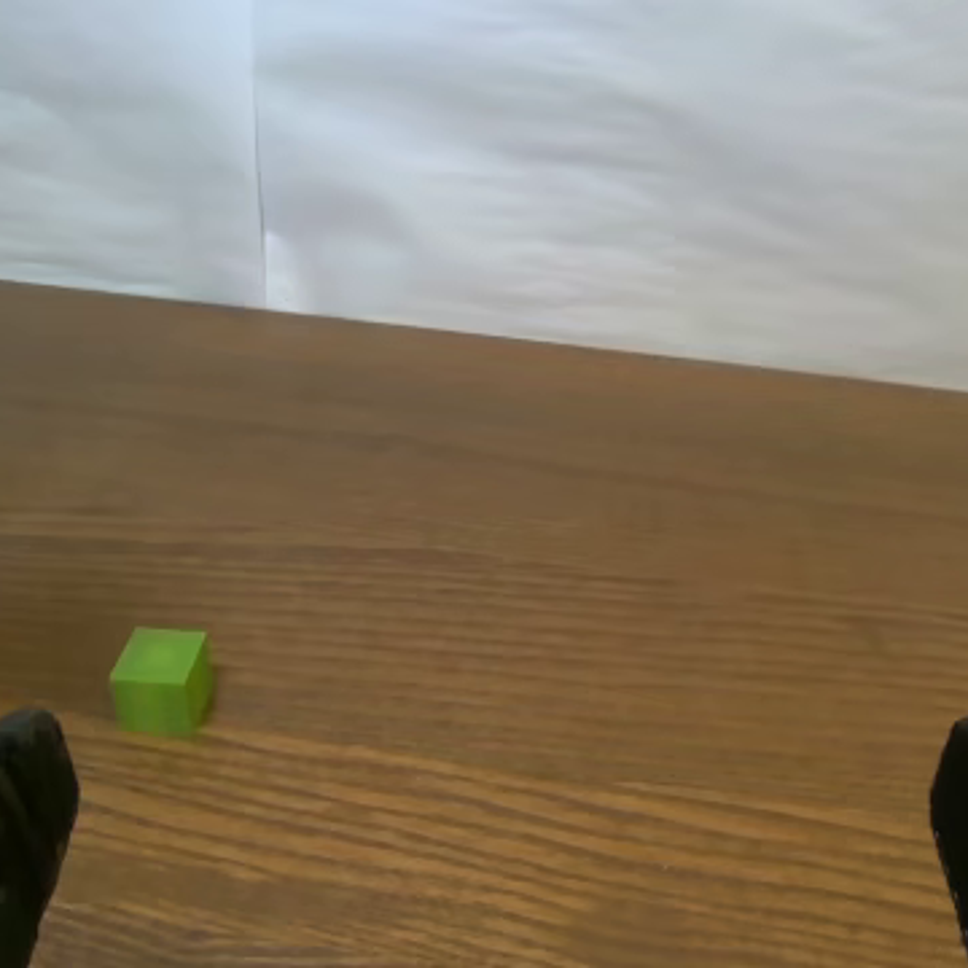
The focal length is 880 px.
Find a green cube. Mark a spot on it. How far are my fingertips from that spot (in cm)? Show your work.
Where the fingertips would meet: pixel (501, 764), depth ≈ 9.9 cm
Green cube: pixel (159, 681), depth ≈ 30.5 cm
Forward = object depth − fingertip depth = 30.5 − 9.9 = 20.6 cm
Right of the fingertips ≈ -11.8 cm
Down from the fingertips ≈ 3.5 cm
Straight-line distance = √(forward² + right² + down²) = √(20.6² + (-11.8)² + 3.5²) = 24.0 cm
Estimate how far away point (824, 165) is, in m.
0.549
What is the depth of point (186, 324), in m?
0.611
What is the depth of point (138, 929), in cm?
25.4
